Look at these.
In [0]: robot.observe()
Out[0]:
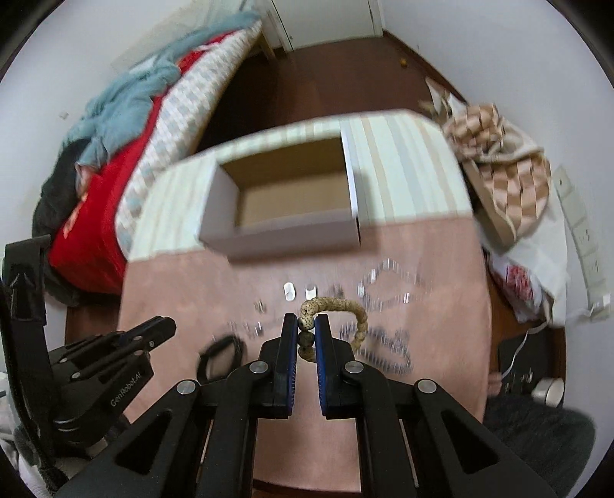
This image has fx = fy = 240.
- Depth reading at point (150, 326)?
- 0.145 m
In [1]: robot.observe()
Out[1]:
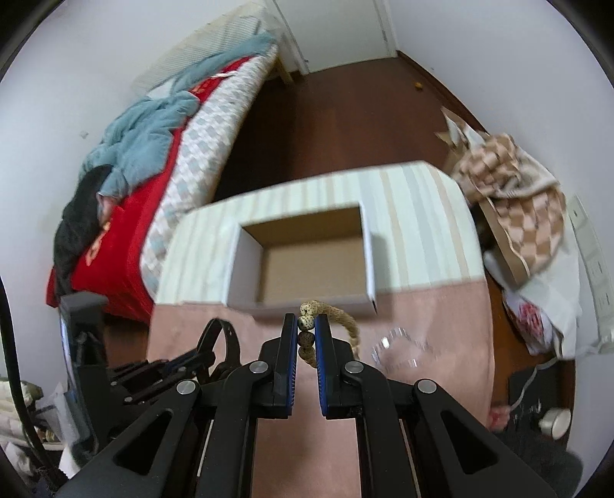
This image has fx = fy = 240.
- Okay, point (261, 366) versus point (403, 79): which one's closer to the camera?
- Point (261, 366)
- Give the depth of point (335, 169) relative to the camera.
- 1.023 m
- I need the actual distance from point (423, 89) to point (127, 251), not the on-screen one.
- 1.770 m
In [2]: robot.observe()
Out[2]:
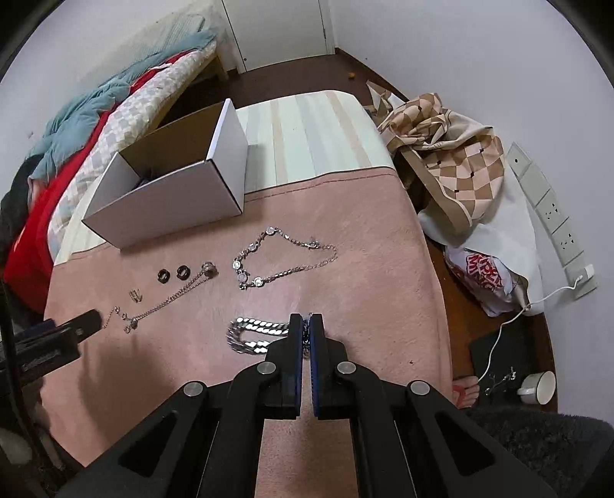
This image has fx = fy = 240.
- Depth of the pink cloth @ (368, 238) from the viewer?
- 0.182 m
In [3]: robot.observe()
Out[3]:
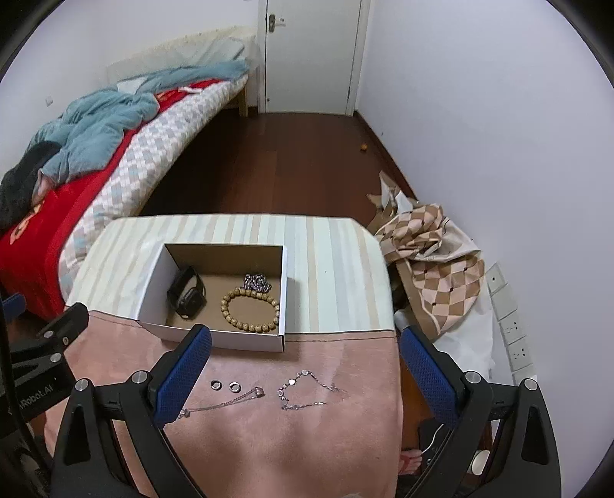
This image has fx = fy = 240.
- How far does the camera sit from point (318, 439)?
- 0.218 m
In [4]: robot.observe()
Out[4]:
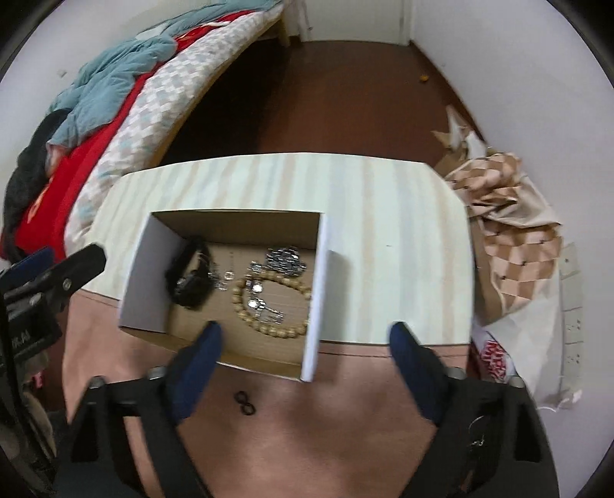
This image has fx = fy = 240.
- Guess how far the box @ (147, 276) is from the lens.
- 0.200 m
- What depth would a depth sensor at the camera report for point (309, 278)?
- 0.225 m
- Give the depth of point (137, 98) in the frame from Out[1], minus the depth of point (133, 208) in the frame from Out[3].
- 1.059 m
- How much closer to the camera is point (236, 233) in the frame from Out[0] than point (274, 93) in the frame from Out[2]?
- 1.018 m
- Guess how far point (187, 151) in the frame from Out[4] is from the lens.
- 0.968 m
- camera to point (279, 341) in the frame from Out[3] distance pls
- 0.242 m
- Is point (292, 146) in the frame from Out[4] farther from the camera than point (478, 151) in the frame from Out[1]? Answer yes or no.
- Yes
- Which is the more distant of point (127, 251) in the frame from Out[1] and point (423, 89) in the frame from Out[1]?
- Point (423, 89) in the frame from Out[1]
